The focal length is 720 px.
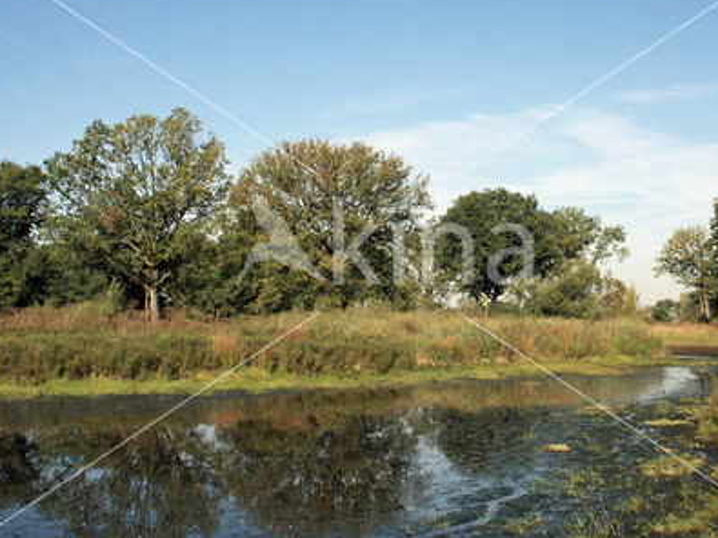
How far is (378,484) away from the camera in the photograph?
1107cm

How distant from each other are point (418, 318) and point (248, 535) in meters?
21.8

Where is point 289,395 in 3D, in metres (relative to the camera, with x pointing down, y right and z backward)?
(3.55, -1.93, -20.41)

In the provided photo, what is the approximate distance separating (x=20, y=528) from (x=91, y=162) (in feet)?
116

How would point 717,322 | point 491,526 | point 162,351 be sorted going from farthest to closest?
point 717,322, point 162,351, point 491,526

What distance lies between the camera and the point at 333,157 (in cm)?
3996

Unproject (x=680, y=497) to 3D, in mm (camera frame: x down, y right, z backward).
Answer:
(3106, 4388, -9681)

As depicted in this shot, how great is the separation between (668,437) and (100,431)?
11.5 m

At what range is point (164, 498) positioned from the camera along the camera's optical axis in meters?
10.2

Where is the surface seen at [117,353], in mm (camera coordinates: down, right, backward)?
(2424, -6940, -21024)

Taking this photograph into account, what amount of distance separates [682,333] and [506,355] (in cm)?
2319

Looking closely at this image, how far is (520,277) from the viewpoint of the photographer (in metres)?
57.2

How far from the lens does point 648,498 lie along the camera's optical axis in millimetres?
9709

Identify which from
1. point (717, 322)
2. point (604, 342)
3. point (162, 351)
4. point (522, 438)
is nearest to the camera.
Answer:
point (522, 438)

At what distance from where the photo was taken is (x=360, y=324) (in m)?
27.6

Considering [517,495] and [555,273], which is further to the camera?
[555,273]

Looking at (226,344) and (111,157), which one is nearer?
(226,344)

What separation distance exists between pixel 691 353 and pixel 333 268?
779 inches

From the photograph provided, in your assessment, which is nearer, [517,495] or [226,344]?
[517,495]

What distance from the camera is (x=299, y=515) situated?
373 inches

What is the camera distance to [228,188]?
143ft

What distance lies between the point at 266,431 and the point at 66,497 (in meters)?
5.36

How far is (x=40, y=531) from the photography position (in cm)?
890
